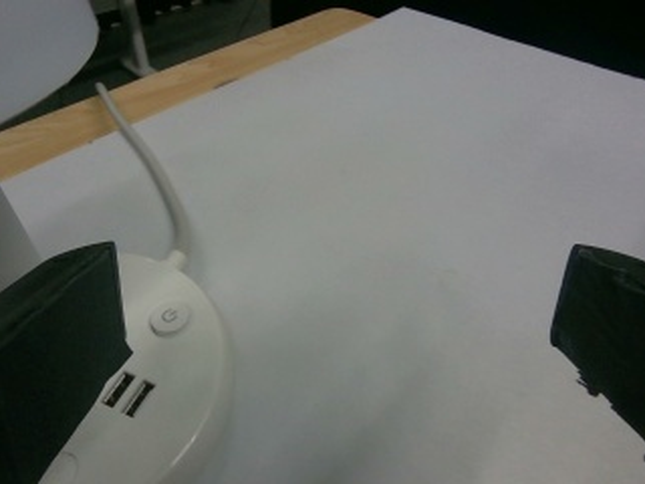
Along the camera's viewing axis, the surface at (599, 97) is 391 millimeters out.
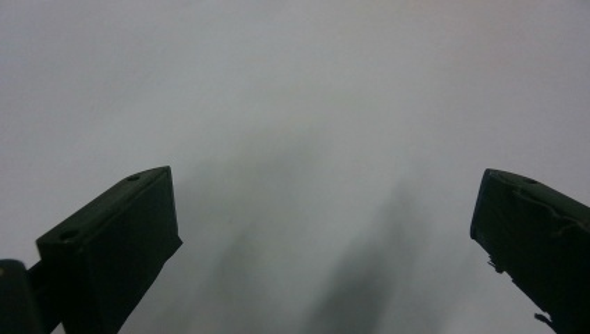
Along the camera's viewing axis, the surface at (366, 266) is 126 millimeters out.
